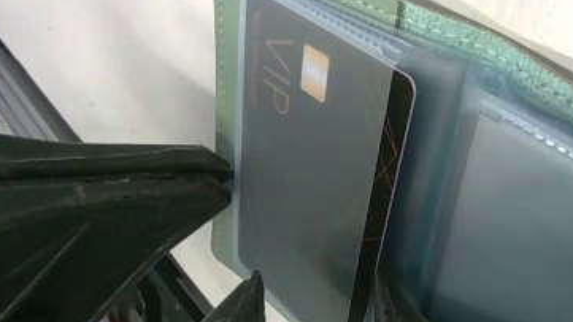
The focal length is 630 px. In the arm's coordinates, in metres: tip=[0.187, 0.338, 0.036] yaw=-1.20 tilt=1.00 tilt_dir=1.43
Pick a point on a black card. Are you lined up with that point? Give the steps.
Black card: at (327, 108)
Where the gripper would land if lowered vertically: (341, 287)
Offset right in the picture ≈ -0.002 m
Offset up in the picture ≈ 0.045 m
Picture right, in the arm's axes = (cos(yaw), sin(yaw)) = (cos(-1.20), sin(-1.20)) = (0.362, -0.932)
Picture up, in the arm's axes = (-sin(yaw), cos(yaw)) = (0.932, 0.362)
Move = offset right × picture right + offset up × picture up = -0.002 × (0.362, -0.932) + 0.045 × (0.932, 0.362) = (0.041, 0.018) m
New position = tip + move = (0.187, 0.338) + (0.041, 0.018) = (0.228, 0.356) m
Distance to move = √(0.041² + 0.018²) = 0.045 m
Lined up (within 0.02 m)? 0.045 ≥ 0.02, so no
